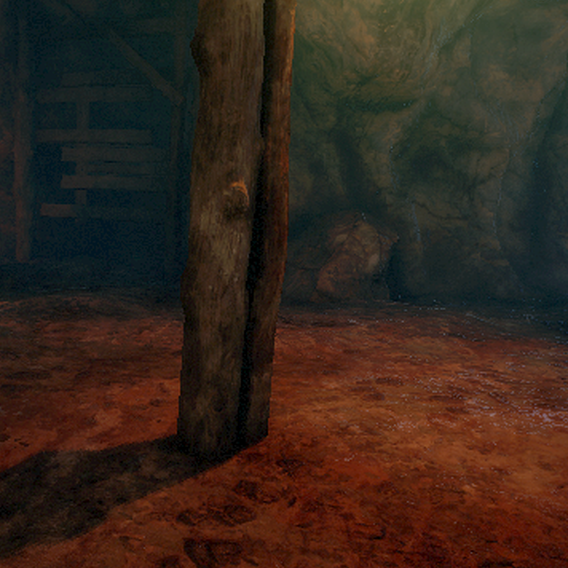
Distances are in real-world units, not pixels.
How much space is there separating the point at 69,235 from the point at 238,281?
28.7 ft

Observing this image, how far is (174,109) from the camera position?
8.06 meters

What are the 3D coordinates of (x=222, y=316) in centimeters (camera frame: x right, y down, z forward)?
(-33, 17, 263)

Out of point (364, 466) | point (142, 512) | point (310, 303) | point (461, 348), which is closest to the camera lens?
point (142, 512)

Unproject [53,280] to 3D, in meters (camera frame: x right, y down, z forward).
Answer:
(-3.42, -0.06, 7.12)

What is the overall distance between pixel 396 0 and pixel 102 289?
19.4 feet

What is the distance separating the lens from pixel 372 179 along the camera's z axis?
9.50 metres

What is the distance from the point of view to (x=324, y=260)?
793 cm

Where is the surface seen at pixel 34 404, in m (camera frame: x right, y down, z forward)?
(-1.63, 0.79, 3.12)

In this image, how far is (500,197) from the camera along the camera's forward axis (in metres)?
10.6

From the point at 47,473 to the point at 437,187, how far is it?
938 cm

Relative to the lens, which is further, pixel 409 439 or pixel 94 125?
pixel 94 125

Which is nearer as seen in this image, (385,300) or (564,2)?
(385,300)

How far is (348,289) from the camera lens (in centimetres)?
783

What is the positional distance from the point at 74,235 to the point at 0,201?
159cm

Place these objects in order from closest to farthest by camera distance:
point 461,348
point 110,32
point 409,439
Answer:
1. point 409,439
2. point 461,348
3. point 110,32

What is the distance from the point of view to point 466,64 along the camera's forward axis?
918cm

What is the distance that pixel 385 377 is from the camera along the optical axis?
427cm

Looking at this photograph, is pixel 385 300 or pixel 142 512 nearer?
pixel 142 512

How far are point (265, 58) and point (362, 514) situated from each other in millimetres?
2252

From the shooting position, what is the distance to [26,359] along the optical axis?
12.8ft

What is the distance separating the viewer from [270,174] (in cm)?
271

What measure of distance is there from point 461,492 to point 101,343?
10.7 feet
